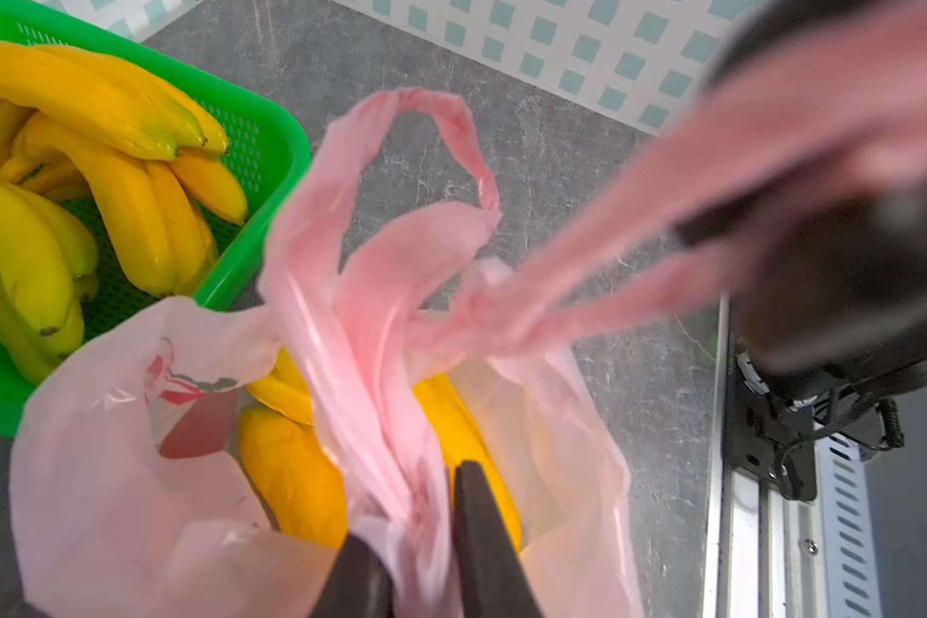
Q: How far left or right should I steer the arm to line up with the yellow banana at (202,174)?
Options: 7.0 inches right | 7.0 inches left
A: 7.0 inches left
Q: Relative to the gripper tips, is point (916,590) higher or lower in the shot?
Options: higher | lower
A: lower
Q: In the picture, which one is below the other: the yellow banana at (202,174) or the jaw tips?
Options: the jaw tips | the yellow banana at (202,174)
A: the jaw tips
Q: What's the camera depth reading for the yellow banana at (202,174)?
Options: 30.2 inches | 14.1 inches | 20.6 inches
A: 14.1 inches
